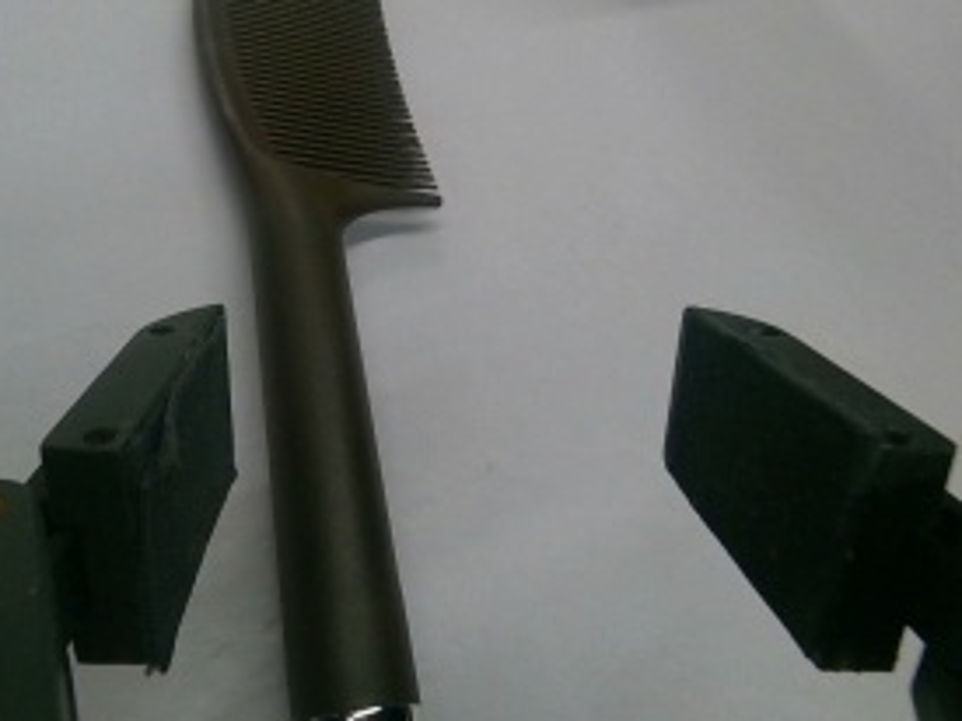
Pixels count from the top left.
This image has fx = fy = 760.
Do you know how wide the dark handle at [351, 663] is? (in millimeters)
About 18 millimetres.
